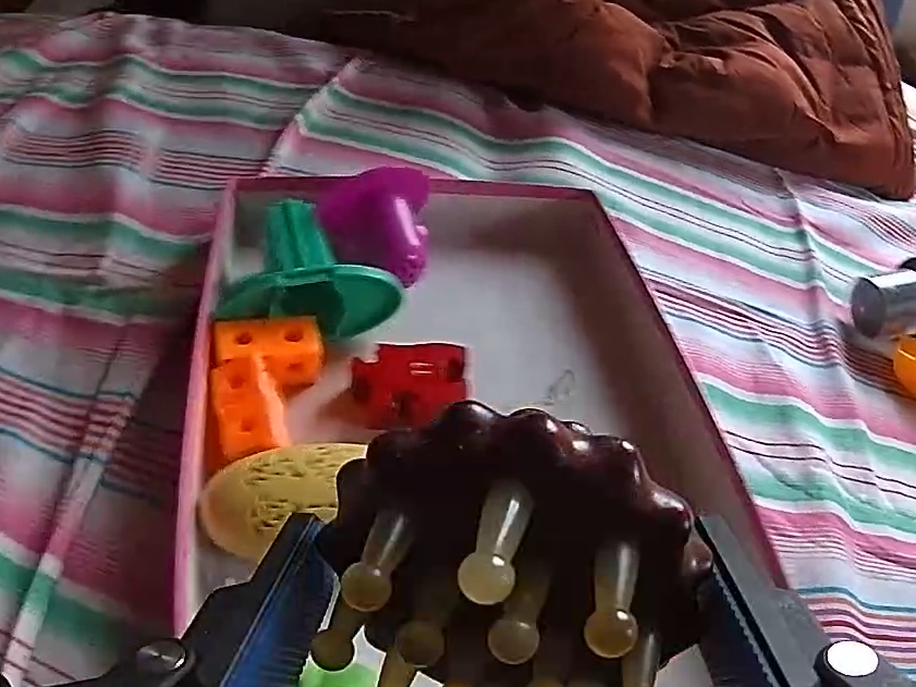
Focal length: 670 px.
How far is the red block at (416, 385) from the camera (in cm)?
25.2
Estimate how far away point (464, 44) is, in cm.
45.1
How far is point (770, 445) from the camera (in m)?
0.294
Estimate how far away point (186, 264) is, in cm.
28.9
